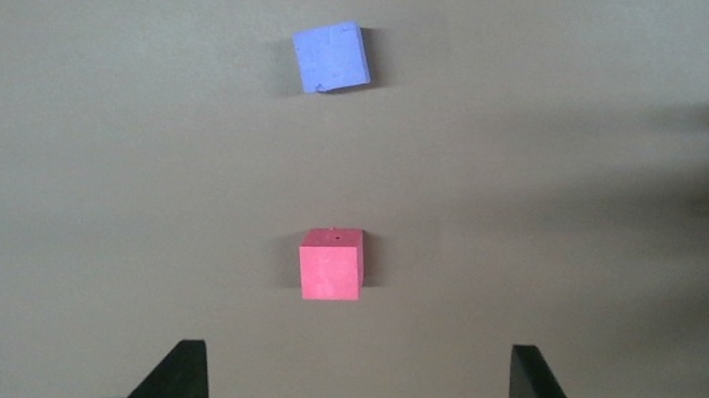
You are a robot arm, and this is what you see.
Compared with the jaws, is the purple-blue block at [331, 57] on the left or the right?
Left, that's it.

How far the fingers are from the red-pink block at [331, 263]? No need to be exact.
The gap is 374 mm.

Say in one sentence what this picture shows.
A blue block and a pink block sit apart on a plain grey surface, with two dark gripper fingers showing at the bottom edge.

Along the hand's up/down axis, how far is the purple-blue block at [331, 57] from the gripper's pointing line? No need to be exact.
Move 149 mm up.

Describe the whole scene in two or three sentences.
Two blocks rest on a smooth grey surface, a slightly turned blue one near the top and a pink one below it. The dark tips of a gripper reach in from the bottom edge, one on each side. Soft shadows fall beside the blocks and across the right side of the surface.

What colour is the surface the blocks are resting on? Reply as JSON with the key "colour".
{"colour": "grey"}

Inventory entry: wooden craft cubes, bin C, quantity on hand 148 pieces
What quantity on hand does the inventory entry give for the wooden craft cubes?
148 pieces

